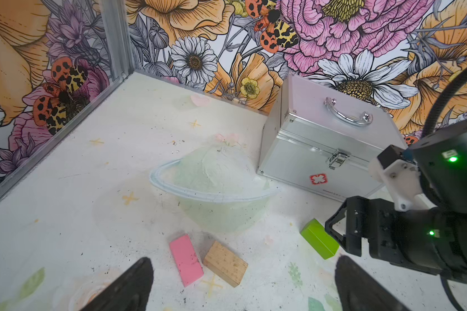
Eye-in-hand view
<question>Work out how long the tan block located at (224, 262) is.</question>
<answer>approximately 6.1 centimetres</answer>
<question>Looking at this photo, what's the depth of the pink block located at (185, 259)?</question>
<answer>approximately 27.4 centimetres</answer>
